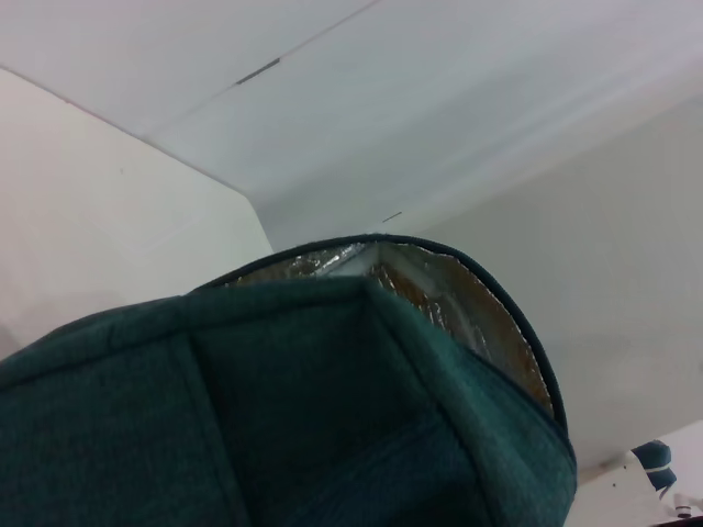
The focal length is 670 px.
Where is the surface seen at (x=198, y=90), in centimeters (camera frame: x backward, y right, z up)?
(-55.2, -12.0, 14.5)

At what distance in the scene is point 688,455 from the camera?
1.52 m

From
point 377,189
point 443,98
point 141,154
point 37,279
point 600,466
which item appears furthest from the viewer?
point 600,466

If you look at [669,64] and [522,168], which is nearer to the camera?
[669,64]

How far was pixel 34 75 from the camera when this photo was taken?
0.45 m

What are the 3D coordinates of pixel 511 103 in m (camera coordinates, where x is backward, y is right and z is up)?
(-0.893, 0.221, 0.217)

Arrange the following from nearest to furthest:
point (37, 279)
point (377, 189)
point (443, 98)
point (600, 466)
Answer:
1. point (37, 279)
2. point (443, 98)
3. point (377, 189)
4. point (600, 466)

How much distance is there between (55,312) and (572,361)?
119.8cm

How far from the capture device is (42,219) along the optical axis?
0.40m

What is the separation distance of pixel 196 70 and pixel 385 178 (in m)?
0.49

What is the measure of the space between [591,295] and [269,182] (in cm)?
82.7

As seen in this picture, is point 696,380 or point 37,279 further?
point 696,380

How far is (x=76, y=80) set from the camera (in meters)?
0.48

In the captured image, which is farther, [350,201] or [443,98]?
[350,201]

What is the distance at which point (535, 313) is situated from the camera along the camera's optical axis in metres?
1.39

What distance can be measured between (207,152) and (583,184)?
937mm

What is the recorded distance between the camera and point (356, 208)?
3.503 ft

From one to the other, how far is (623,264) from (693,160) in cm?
24.1

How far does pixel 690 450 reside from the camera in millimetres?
1514

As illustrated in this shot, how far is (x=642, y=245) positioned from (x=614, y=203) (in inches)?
3.91

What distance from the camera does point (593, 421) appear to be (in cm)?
138.2

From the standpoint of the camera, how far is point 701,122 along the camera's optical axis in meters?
1.32

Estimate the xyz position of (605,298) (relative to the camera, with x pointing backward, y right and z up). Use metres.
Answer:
(-1.367, 0.529, -0.064)
